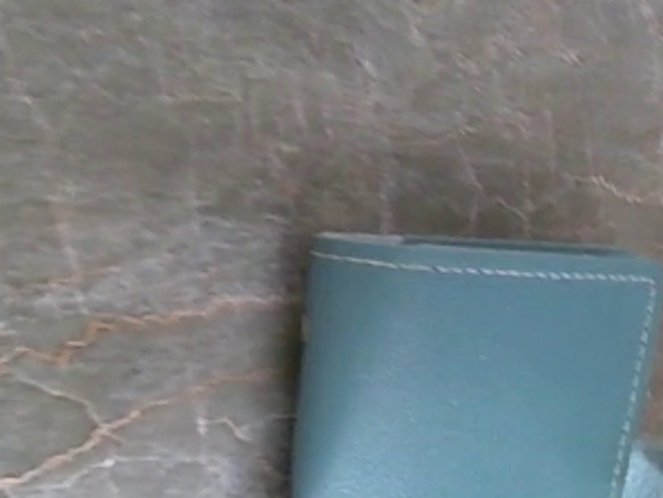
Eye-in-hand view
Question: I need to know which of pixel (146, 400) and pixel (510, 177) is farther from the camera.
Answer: Pixel (510, 177).

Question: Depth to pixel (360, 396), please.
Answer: 0.140 m.

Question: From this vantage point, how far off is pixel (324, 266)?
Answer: 0.140 m.

